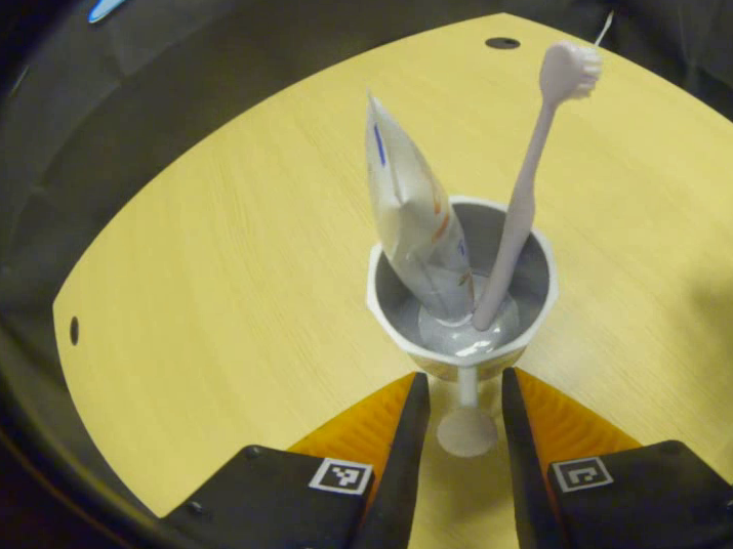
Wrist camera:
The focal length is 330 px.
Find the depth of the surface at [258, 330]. ~28.8cm
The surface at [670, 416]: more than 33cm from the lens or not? no
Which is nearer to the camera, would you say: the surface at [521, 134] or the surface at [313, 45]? the surface at [521, 134]
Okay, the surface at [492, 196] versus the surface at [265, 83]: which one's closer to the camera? the surface at [492, 196]
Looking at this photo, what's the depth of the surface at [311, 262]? ~30.0cm
